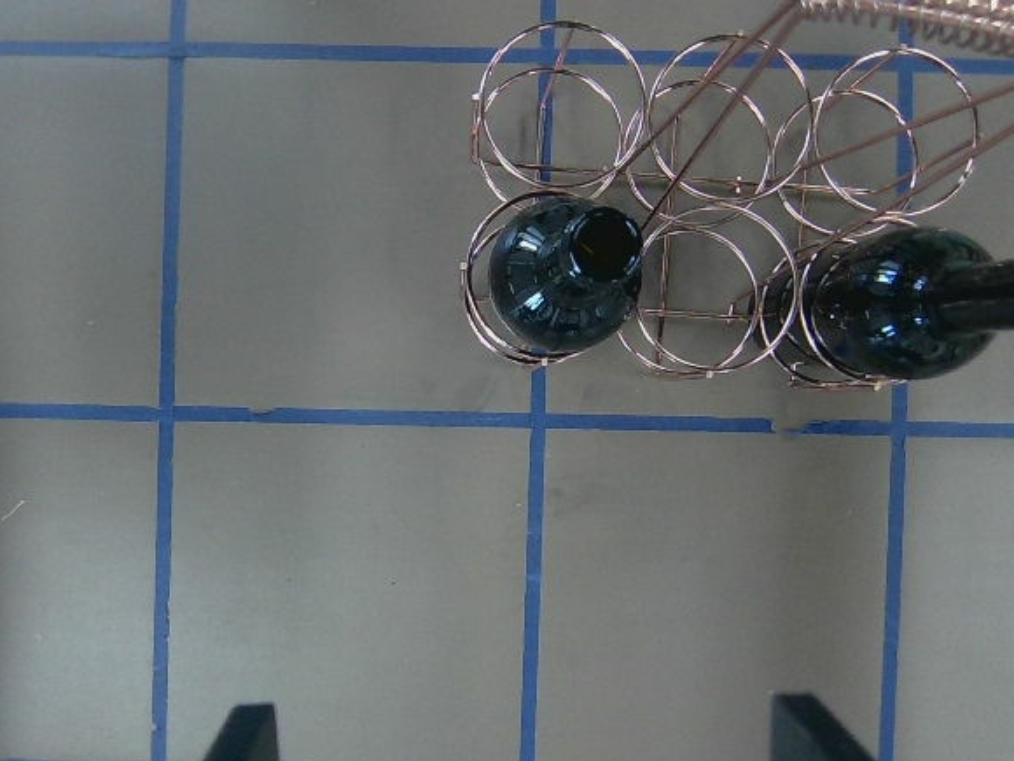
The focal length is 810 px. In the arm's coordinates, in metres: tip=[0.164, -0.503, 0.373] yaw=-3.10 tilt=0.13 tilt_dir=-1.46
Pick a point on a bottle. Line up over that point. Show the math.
Bottle: at (565, 261)
Spot straight below the gripper: (484, 530)
Error right in the picture ~ 0.026 m
Error up in the picture ~ 0.118 m
Picture right, in the arm's axes = (cos(yaw), sin(yaw)) = (cos(-3.10), sin(-3.10)) = (-0.999, -0.042)
Picture up, in the arm's axes = (-sin(yaw), cos(yaw)) = (0.042, -0.999)
Move = error right * picture right + error up * picture up = 0.026 * (-0.999, -0.042) + 0.118 * (0.042, -0.999) = (-0.021, -0.119) m
Target = tip + move = (0.164, -0.503) + (-0.021, -0.119) = (0.143, -0.622) m
Length of the move = sqrt((-0.021)**2 + (-0.119)**2) = 0.121 m
Lined up to begin with (within 0.02 m)? 0.121 >= 0.02, so no
